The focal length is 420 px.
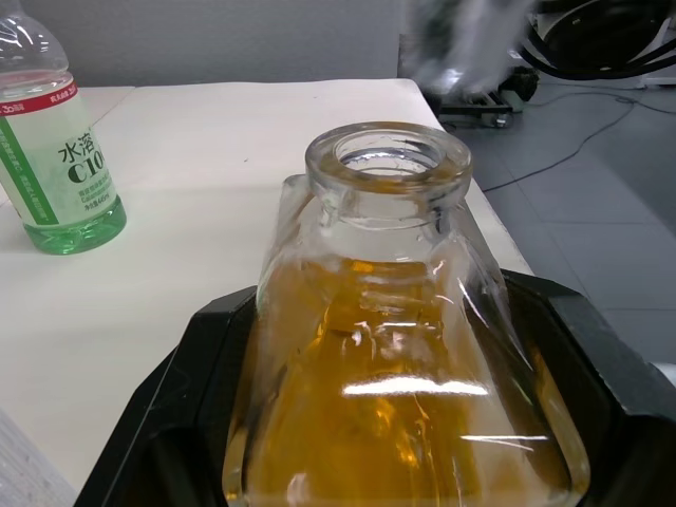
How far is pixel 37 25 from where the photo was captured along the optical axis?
0.755ft

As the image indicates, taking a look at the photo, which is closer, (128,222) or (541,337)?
(541,337)

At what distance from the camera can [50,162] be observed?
0.25m

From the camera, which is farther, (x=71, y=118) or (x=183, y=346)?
(x=71, y=118)

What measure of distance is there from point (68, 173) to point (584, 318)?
0.948 ft

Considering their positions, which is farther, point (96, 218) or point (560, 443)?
point (96, 218)

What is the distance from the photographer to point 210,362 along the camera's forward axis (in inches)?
2.60

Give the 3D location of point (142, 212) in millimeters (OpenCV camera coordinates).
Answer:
(-157, -29, 334)

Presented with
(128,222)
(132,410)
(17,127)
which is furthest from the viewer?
(128,222)

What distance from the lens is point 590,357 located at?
0.06 meters

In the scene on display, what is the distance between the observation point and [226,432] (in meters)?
0.07

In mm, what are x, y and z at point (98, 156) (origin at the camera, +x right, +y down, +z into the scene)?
(-159, -61, 274)

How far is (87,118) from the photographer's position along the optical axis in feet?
0.86

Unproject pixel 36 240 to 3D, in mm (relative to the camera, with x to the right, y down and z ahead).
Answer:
(-209, -6, 285)

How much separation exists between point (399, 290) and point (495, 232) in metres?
0.22

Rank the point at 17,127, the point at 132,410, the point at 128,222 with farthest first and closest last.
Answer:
the point at 128,222, the point at 17,127, the point at 132,410

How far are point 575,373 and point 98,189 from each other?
29.7 cm

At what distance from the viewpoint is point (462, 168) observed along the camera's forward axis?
8.3 cm

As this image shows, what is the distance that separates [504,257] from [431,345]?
20.6cm

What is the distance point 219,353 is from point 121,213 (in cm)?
28.3

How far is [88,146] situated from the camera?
26.3 cm

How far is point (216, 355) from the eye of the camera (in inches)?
2.65

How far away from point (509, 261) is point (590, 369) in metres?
0.21
